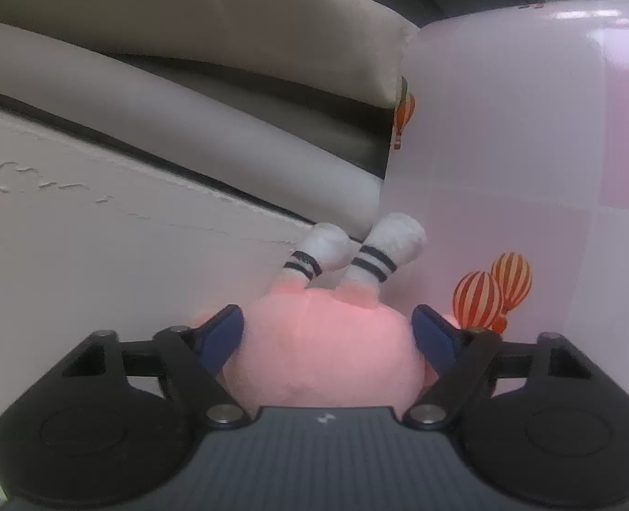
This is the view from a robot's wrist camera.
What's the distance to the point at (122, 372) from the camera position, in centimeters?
6.8 cm

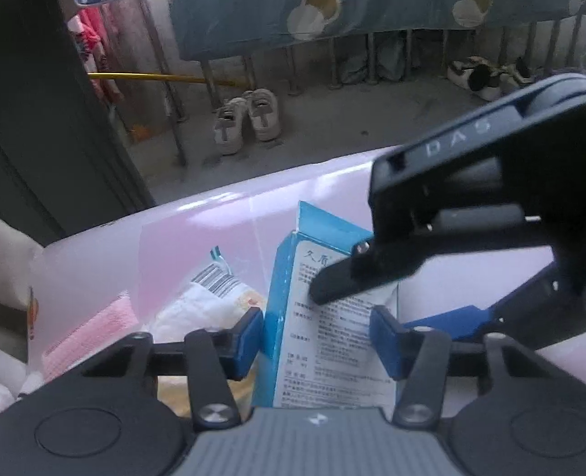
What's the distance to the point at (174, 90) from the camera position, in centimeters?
112.0 cm

